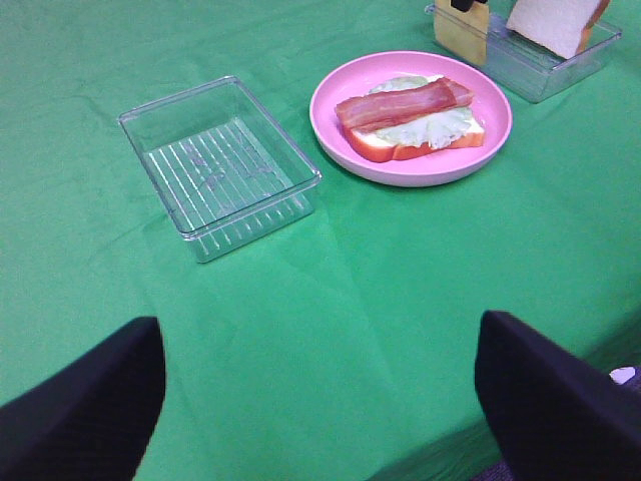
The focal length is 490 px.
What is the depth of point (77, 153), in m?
0.54
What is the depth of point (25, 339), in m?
0.40
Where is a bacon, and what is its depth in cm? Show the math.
Pixel: (371, 112)
Edges: (339, 119), (470, 90)
Span in the image = √((470 - 339)² + (119 - 90)²) = 134 px
True span ≈ 14.9 cm
Distance from the camera = focal length × true span / span in the image = 490 × 14.9 / 134 = 54.5 cm
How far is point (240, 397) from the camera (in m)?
0.36
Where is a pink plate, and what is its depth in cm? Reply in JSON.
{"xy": [353, 79], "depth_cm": 58.4}
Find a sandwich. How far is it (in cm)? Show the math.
Pixel: (415, 115)
Edges: (341, 130), (468, 105)
Span in the image = √((468 - 341)² + (130 - 105)²) = 129 px
True span ≈ 13.8 cm
Distance from the camera = focal length × true span / span in the image = 490 × 13.8 / 129 = 52.4 cm
